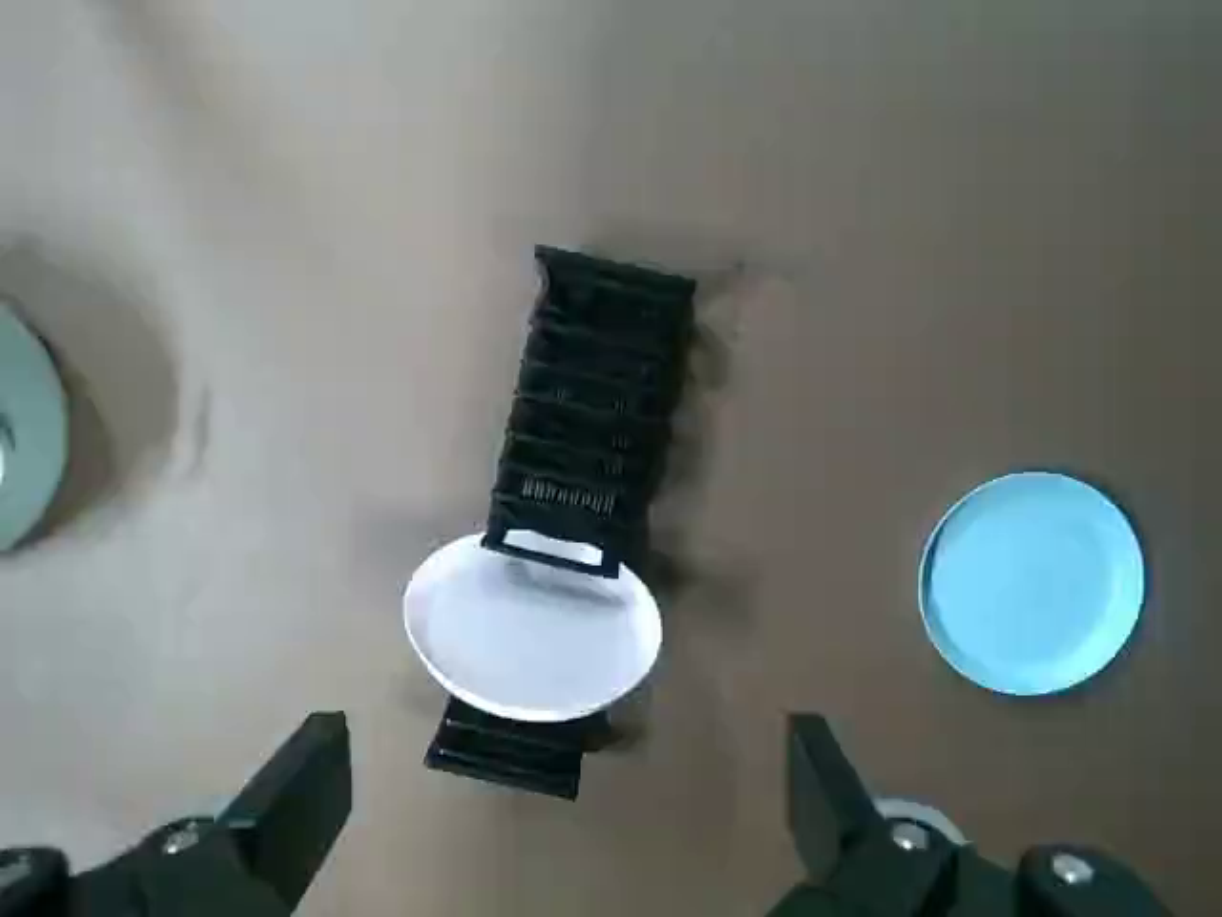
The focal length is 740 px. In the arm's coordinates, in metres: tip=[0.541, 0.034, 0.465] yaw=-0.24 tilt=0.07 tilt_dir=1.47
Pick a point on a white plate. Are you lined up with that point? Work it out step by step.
White plate: at (527, 640)
Where the gripper would land: (610, 507)
Gap right in the picture ≈ -0.060 m
Gap up in the picture ≈ -0.091 m
Picture right, in the arm's axes = (cos(yaw), sin(yaw)) = (cos(-0.24), sin(-0.24)) = (0.971, -0.238)
Picture up, in the arm's axes = (-sin(yaw), cos(yaw)) = (0.238, 0.971)
Move = gap right · picture right + gap up · picture up = -0.060 · (0.971, -0.238) + (-0.091) · (0.238, 0.971) = (-0.080, -0.074) m
Goal = tip + move = (0.541, 0.034) + (-0.080, -0.074) = (0.461, -0.040) m
Distance to move = √((-0.080)² + (-0.074)²) = 0.109 m
Lined up (within 0.02 m)? 0.109 ≥ 0.02, so no
